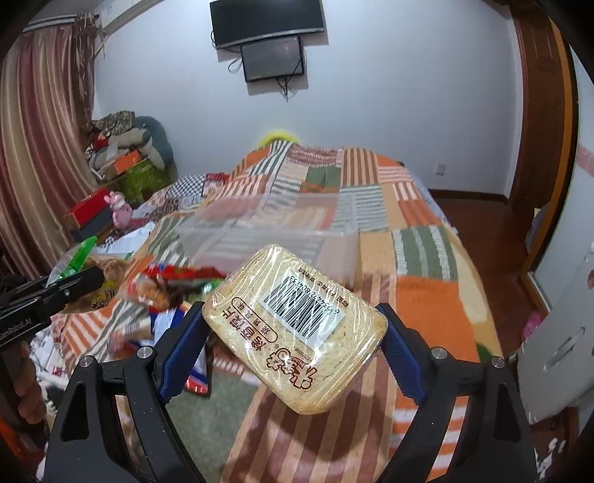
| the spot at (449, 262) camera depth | 0.273m |
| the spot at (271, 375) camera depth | 0.078m |
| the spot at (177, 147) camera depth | 1.574m |
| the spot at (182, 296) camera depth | 0.254m |
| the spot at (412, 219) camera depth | 0.396m |
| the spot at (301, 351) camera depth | 0.082m |
